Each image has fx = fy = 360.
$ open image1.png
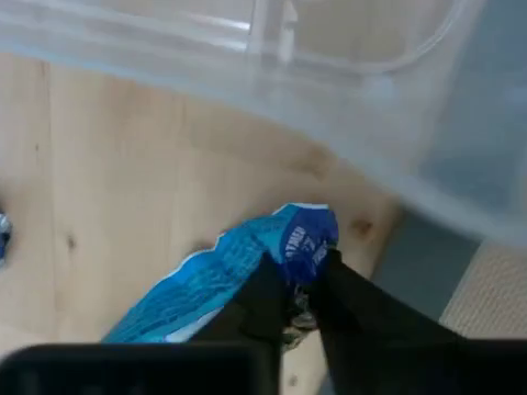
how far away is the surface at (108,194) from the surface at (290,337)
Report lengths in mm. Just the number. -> 79
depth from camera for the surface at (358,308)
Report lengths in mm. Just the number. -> 71
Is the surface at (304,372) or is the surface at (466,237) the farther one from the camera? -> surface at (304,372)
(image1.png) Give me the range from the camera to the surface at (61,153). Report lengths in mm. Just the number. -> 123
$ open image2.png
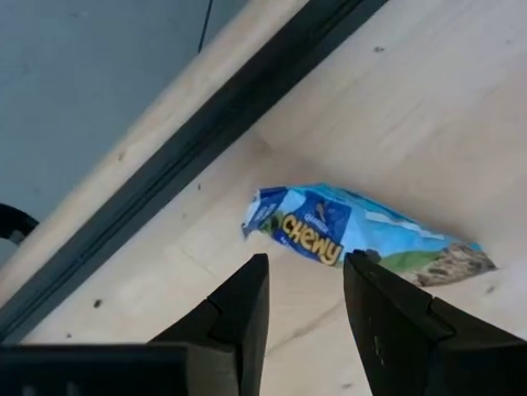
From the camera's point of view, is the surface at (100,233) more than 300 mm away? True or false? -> false
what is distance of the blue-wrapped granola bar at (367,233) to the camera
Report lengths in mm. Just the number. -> 162
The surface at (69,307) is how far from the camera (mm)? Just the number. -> 220
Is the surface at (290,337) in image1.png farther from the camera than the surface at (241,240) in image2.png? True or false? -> false
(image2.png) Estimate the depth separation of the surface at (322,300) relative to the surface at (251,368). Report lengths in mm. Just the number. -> 143
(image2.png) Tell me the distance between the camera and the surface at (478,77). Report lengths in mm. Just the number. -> 158
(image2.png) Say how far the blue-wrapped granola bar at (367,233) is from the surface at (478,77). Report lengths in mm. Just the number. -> 87
